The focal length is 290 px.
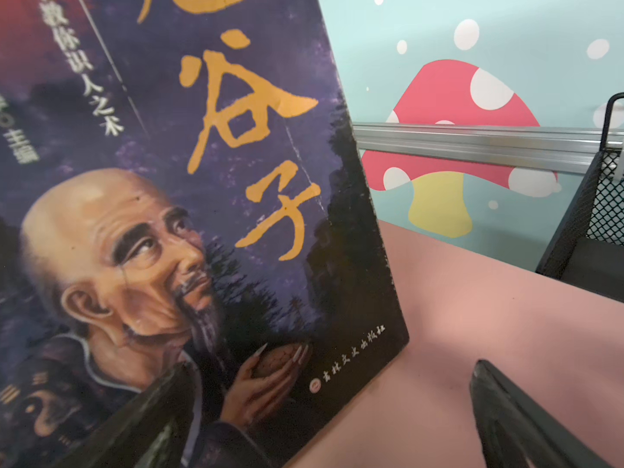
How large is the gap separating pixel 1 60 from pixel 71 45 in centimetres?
1.5

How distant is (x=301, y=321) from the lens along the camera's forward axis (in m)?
0.119

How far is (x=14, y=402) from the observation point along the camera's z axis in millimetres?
85

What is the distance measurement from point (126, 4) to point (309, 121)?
61mm

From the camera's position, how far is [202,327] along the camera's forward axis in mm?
103

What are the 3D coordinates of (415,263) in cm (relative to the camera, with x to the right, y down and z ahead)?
(7.1, 1.8, 19.4)

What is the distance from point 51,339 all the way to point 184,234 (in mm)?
43

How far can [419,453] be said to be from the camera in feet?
0.365

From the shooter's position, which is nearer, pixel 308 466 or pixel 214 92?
pixel 214 92

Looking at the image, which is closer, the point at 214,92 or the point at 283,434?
the point at 214,92

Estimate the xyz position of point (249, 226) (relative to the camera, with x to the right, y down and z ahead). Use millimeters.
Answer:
(-22, -3, 106)

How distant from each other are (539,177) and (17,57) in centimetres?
40.6

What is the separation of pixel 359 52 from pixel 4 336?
18.03 inches

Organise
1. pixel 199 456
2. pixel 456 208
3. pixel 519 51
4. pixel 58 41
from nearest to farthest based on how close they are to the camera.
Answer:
pixel 58 41, pixel 199 456, pixel 519 51, pixel 456 208

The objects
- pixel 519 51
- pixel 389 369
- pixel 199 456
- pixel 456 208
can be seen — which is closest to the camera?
pixel 199 456

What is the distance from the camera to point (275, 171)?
0.108 metres

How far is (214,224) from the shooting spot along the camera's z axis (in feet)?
0.333

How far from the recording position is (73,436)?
92mm

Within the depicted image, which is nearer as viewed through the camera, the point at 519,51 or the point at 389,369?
the point at 389,369

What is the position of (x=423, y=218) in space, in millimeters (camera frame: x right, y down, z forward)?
(185, -26, 465)

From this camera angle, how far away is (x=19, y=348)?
0.277 ft

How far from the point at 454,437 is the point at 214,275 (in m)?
0.108

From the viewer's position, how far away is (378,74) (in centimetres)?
40.8
